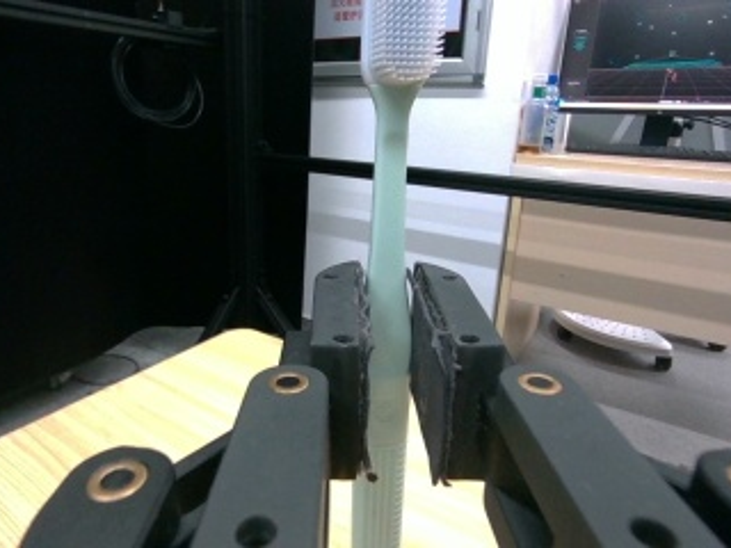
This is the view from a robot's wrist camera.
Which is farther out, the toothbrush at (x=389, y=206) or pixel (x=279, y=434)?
toothbrush at (x=389, y=206)
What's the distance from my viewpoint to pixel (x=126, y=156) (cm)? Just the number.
136.8
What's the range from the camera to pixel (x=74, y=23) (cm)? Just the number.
101.4
